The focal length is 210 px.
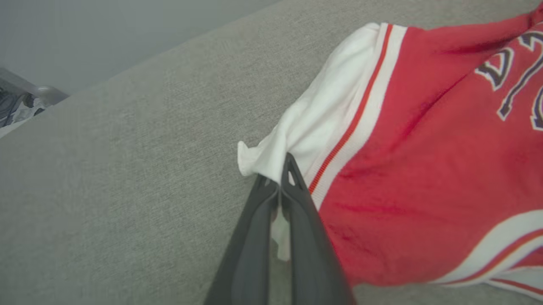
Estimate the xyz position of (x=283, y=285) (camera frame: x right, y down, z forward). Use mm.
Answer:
(7, 86, 125)

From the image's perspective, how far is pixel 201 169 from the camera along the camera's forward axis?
0.532 feet

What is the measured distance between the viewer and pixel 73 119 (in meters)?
0.21

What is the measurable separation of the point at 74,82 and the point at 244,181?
21.28 inches

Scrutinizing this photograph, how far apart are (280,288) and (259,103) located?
5.33 inches

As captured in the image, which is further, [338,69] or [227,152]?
[227,152]

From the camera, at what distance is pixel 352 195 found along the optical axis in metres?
0.12

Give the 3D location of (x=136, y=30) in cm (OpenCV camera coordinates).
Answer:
(-26.6, -22.7, 39.9)

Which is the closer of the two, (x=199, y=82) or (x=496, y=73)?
(x=496, y=73)

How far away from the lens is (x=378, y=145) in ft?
0.39

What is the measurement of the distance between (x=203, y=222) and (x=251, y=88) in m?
0.12

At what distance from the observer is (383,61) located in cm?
12.9

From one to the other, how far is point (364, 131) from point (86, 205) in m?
0.22

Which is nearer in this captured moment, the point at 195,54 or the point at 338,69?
the point at 338,69

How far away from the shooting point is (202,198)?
0.503ft

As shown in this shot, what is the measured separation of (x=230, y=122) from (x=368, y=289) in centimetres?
15.1

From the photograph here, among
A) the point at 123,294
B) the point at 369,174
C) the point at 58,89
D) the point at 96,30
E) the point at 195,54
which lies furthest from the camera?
the point at 58,89

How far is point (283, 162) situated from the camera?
9.4 centimetres

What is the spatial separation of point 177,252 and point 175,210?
0.095 ft

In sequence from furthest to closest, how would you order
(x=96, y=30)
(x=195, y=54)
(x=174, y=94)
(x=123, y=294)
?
(x=96, y=30)
(x=195, y=54)
(x=174, y=94)
(x=123, y=294)

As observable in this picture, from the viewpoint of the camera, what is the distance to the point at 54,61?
15.41 inches

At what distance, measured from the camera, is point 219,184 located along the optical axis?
0.15 m

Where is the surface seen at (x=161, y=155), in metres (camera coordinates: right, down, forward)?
(-0.091, 0.009, 0.172)
